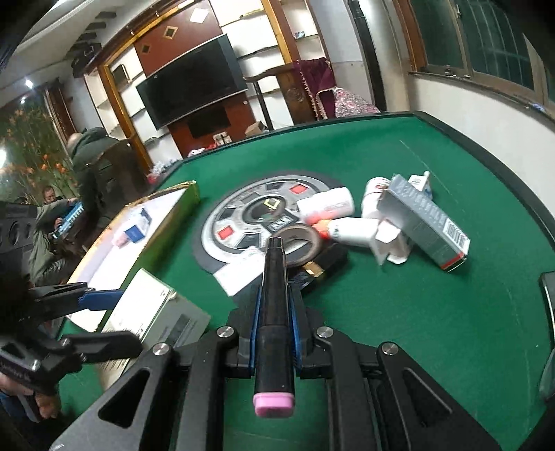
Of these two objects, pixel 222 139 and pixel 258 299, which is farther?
pixel 222 139

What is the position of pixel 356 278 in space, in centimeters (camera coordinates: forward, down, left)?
(17.6, 3.7, -7.1)

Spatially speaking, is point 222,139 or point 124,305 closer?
point 124,305

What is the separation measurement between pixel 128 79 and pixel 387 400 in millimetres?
3181

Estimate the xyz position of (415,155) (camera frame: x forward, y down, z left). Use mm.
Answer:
(301, -144, -250)

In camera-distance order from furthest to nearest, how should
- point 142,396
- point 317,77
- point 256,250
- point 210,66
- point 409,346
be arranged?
point 210,66 > point 317,77 > point 256,250 > point 409,346 > point 142,396

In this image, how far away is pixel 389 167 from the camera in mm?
291

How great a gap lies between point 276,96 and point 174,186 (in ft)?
6.435

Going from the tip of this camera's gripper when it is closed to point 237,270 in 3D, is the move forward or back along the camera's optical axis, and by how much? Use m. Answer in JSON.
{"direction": "forward", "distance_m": 0.048}

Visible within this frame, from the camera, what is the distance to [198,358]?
0.201 ft

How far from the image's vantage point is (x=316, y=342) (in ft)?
0.248

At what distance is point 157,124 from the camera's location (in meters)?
2.016

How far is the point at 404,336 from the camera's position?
0.405 ft

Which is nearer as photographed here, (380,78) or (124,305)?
(124,305)

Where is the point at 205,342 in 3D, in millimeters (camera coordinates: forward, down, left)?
(69, 39, 26)

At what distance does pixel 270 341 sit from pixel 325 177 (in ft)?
0.951

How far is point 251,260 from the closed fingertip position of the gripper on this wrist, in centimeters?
5.9

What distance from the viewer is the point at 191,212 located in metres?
0.373

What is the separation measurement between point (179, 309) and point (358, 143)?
42.9 centimetres

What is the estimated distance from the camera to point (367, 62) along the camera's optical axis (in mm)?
1190

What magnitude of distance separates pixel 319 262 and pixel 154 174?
281.3 centimetres

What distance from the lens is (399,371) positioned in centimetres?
5.2

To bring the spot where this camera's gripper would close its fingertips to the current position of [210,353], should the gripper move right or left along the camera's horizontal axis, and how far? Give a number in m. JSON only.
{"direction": "left", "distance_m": 0.023}

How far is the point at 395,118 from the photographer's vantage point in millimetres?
475

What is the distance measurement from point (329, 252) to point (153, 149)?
299.9 centimetres

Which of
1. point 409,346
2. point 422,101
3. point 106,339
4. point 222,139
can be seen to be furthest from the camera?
point 222,139

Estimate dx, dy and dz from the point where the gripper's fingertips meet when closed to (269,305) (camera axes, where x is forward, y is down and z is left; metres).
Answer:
(-0.034, -0.004, 0.004)
